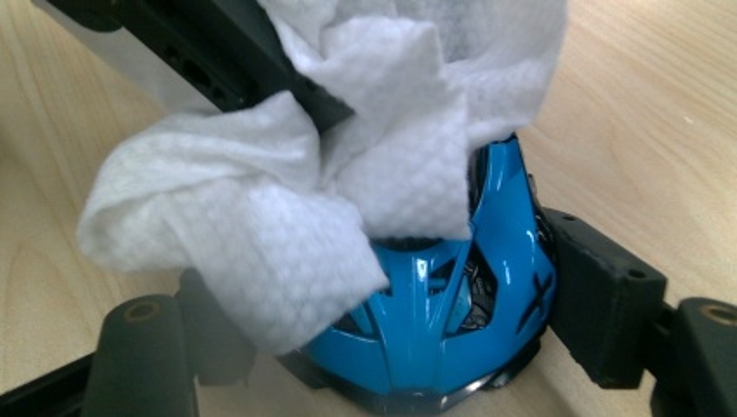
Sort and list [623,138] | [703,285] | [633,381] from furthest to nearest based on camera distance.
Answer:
[623,138]
[703,285]
[633,381]

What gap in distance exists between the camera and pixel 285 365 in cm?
9.4

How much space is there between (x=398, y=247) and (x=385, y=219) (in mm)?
11

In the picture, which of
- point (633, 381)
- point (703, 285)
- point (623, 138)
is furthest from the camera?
point (623, 138)

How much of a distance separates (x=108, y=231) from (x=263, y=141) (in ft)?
0.11

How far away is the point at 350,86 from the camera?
2.78 inches

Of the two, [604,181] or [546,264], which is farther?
[604,181]

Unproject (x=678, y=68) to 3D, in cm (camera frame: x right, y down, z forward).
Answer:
(12.4, -5.6, 15.0)

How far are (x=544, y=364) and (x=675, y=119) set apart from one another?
107mm

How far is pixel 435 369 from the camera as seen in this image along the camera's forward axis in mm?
79

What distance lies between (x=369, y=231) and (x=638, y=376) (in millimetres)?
55

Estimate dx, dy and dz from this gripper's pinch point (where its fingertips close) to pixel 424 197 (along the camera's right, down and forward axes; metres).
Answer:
(0.003, -0.009, -0.036)

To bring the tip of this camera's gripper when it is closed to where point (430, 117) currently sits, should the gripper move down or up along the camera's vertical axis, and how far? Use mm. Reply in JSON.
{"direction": "up", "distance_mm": 24}

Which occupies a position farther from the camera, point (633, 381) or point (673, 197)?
point (673, 197)

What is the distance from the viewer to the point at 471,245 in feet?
0.29

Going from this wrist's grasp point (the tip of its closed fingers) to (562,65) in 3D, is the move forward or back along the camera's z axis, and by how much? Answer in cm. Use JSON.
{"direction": "forward", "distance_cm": 3.9}

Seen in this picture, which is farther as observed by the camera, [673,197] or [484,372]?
[673,197]

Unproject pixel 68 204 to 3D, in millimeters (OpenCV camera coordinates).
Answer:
(-95, -1, 119)

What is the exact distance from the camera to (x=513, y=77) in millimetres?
82

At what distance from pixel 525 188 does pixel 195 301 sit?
0.235 ft

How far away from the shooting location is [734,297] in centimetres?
10.3

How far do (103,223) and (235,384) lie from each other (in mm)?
49

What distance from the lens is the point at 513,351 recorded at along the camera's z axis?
0.08 metres

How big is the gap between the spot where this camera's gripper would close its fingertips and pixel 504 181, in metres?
0.04

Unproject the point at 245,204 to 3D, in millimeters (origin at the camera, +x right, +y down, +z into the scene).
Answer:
(-24, -1, 73)

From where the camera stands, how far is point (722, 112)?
13.8cm

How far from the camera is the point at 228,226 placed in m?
0.07
